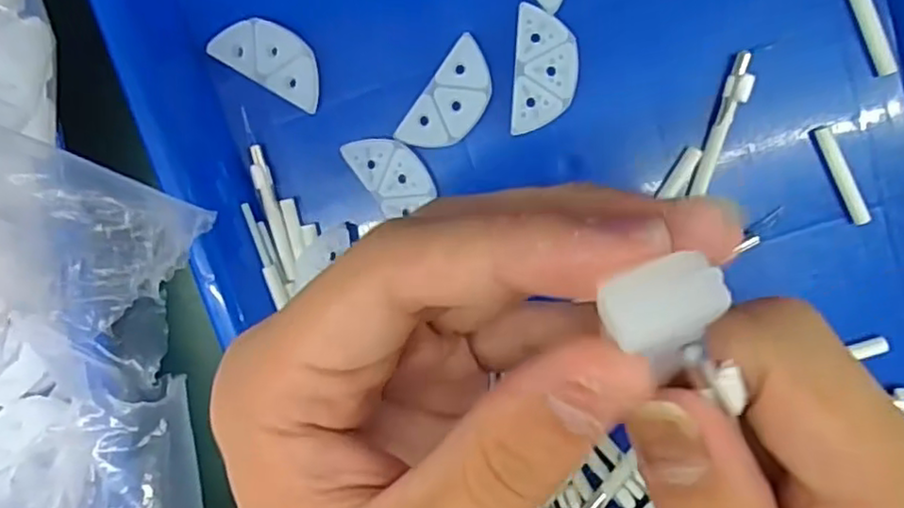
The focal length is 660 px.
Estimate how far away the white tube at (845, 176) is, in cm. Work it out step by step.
Edges: (820, 127), (864, 224)
Actual span ≈ 3.4 cm
Apparent span = √((864 − 820)² + (224 − 127)²) = 107 px
Depth = focal length × actual span ÷ apparent span = 660 × 3.4 ÷ 107 = 21.0 cm
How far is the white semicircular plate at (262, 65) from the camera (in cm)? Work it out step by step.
Edges: (210, 39), (318, 103)
Actual span ≈ 4.1 cm
Apparent span = √((318 − 210)² + (103 − 39)²) = 126 px
Depth = focal length × actual span ÷ apparent span = 660 × 4.1 ÷ 126 = 21.5 cm
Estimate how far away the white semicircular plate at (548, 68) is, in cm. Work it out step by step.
Edges: (530, 3), (521, 135)
Actual span ≈ 4.2 cm
Apparent span = √((530 − 521)² + (135 − 3)²) = 132 px
Depth = focal length × actual span ÷ apparent span = 660 × 4.2 ÷ 132 = 21.0 cm
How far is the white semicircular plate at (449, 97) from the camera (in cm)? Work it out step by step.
Edges: (473, 37), (402, 141)
Actual span ≈ 4.1 cm
Apparent span = √((473 − 402)² + (141 − 37)²) = 126 px
Depth = focal length × actual span ÷ apparent span = 660 × 4.1 ÷ 126 = 21.5 cm
